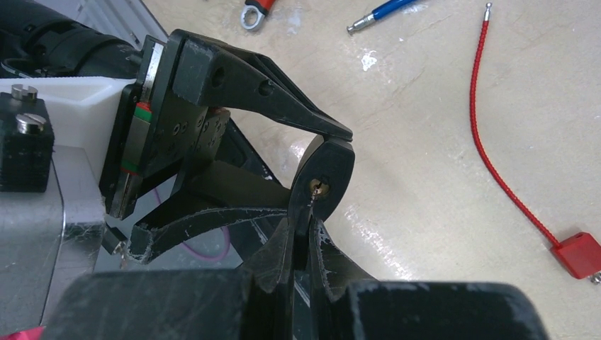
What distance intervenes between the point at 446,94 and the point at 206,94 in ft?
0.943

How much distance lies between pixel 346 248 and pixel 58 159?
33.0 cm

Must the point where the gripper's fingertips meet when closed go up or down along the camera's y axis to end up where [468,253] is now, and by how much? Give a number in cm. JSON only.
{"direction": "down", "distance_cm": 6.0}

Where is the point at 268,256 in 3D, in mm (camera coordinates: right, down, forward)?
(-11, 24, 92)

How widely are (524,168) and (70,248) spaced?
0.361m

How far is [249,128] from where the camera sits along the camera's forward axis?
416 mm

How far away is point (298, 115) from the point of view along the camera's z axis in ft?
0.541

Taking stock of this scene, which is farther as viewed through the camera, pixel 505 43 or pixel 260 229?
pixel 260 229

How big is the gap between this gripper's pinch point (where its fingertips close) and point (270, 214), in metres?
0.050

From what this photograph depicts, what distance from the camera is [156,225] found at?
13.8 centimetres

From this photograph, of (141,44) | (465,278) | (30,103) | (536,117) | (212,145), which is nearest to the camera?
(30,103)

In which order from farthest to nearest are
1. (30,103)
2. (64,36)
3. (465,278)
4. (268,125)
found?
1. (268,125)
2. (465,278)
3. (64,36)
4. (30,103)

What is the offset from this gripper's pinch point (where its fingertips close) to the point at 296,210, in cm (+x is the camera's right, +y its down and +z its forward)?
(-0.4, -0.4, 3.7)

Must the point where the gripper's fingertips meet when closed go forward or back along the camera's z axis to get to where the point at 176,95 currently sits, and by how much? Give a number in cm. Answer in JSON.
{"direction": "back", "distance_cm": 2.7}

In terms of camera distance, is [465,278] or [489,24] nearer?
[489,24]

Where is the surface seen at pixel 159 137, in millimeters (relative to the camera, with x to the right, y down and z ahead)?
(-60, -15, 124)

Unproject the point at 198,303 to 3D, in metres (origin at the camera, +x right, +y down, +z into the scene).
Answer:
(-0.011, 0.013, 0.031)

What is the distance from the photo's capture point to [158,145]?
0.126 m

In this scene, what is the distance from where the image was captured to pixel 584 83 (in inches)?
11.18

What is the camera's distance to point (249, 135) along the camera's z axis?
1.365 feet

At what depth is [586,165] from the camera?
288 mm

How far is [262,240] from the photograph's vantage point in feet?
1.357

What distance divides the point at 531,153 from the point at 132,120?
34.5 centimetres

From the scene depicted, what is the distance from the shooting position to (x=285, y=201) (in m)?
0.208

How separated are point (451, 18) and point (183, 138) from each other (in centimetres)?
30.7

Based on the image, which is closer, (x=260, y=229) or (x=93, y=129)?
(x=93, y=129)

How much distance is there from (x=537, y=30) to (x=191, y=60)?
33.8 cm
